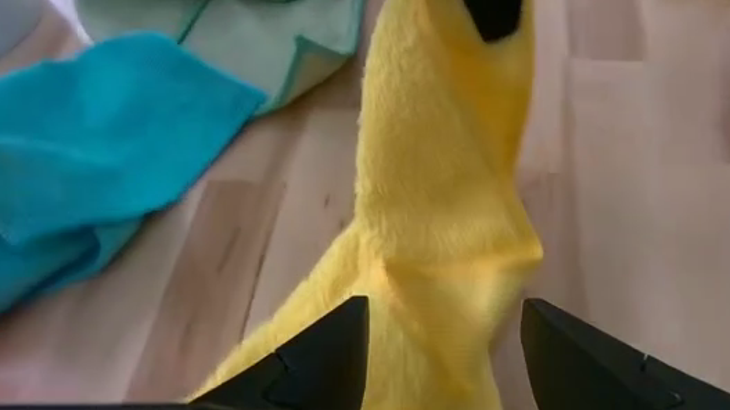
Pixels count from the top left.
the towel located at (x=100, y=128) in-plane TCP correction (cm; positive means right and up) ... -18.2, 3.1
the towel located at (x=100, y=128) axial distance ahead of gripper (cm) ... 15.3
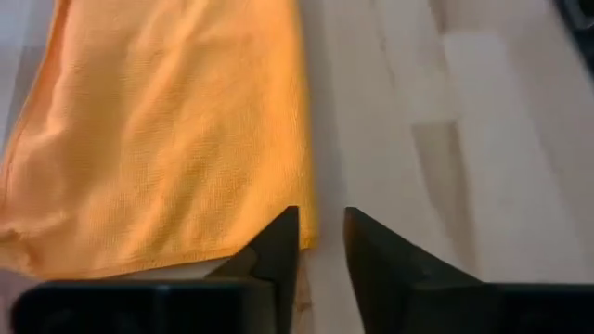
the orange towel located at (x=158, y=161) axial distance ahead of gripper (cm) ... 9.1
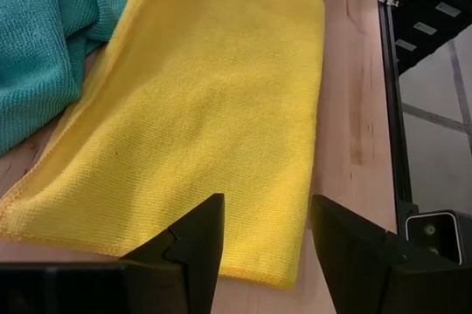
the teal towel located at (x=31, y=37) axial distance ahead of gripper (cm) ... 8.8
